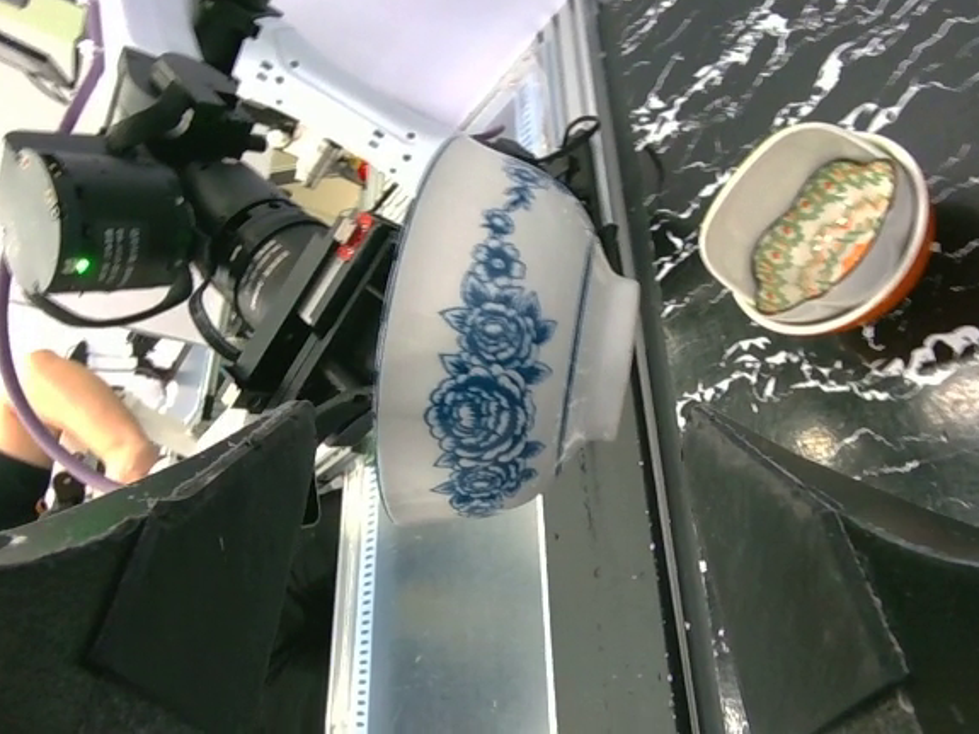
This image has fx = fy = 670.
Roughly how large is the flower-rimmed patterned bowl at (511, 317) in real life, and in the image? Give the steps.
True size ≈ 9.4 cm
Edges: (481, 516), (532, 167)
Size in the image = √((532 − 481)² + (516 − 167)²) = 353 px
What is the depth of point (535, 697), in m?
0.539
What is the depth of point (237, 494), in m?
0.108
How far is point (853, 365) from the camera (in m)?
0.392
